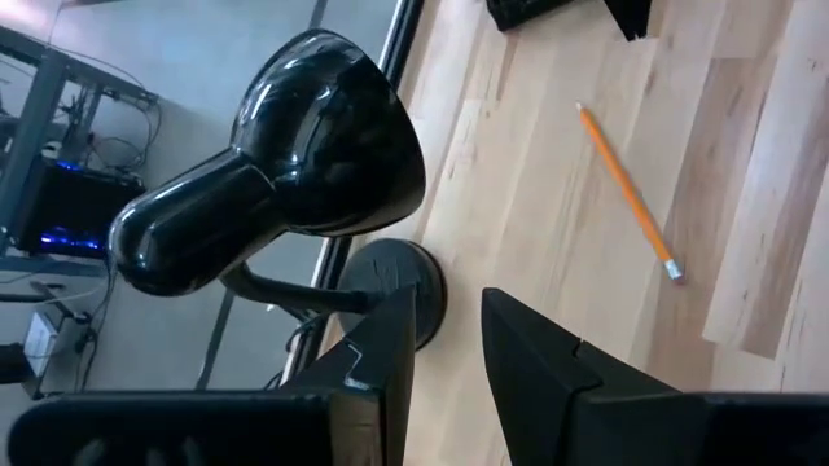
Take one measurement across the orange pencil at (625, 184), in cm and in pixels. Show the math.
True size ≈ 17.9 cm
Opposite edges: (581, 103), (678, 279)
Apparent size = sqrt((678 - 581)^2 + (279 - 103)^2) = 201 px
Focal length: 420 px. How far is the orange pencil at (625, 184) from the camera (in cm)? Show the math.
Depth = focal length * true size / apparent size = 420 * 17.9 / 201 = 37.4 cm
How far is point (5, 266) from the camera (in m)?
2.280
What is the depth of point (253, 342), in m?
1.725
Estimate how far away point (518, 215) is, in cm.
40.5
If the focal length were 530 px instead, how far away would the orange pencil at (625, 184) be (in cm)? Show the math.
Depth = focal length * true size / apparent size = 530 * 17.9 / 201 = 47.2 cm
